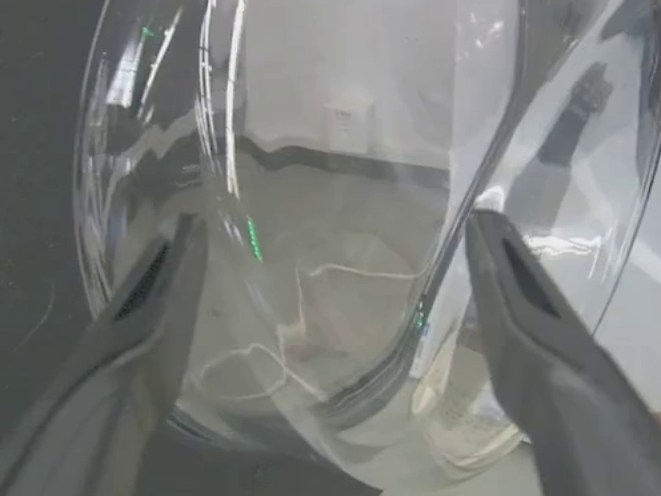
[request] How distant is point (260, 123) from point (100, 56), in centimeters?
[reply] Approximately 5.0 centimeters.
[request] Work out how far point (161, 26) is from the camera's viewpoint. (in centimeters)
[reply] Looks like 18.7 centimeters.
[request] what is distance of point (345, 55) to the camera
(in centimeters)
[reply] Around 21.1 centimeters.
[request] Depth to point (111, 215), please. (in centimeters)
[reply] 19.7 centimeters.
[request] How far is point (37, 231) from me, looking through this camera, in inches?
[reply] I'd say 7.4 inches.
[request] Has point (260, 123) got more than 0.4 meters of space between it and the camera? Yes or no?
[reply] No
